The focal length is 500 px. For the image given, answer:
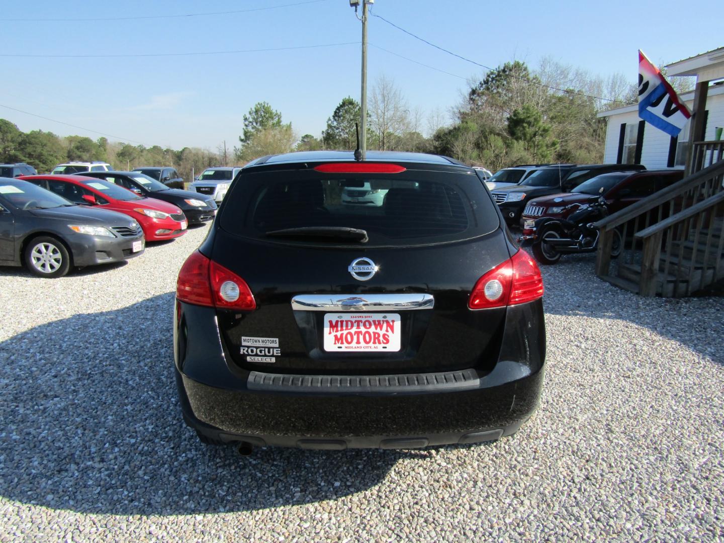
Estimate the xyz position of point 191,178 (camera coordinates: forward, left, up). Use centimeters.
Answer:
(5166, 1759, 964)

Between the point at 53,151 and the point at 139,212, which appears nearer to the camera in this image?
the point at 139,212

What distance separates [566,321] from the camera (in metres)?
5.69

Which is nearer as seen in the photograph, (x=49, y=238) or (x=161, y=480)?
(x=161, y=480)

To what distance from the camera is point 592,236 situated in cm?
911

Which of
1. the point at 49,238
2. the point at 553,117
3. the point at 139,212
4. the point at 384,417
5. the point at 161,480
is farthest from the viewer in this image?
the point at 553,117

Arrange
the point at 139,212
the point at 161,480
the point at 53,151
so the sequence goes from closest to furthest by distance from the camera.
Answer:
the point at 161,480 → the point at 139,212 → the point at 53,151

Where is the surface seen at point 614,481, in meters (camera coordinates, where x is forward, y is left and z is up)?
(2.72, -1.37, -1.14)

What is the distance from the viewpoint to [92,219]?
788cm

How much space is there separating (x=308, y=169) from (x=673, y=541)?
2.45 metres

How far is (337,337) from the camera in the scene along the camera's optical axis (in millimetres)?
2252

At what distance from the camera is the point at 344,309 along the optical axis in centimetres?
223

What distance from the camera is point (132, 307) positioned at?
5.94 m

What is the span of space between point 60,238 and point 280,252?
6.73 m

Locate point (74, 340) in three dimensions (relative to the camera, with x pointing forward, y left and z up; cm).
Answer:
(481, 277, -67)

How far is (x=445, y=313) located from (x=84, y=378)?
3.12 meters

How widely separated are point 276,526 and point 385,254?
139 centimetres

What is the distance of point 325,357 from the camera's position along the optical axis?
7.41 feet

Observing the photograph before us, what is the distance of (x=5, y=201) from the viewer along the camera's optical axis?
7.60m

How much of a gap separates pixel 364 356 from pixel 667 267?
595 centimetres

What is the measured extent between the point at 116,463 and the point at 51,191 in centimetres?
840

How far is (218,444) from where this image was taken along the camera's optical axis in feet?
8.16

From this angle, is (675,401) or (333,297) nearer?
(333,297)
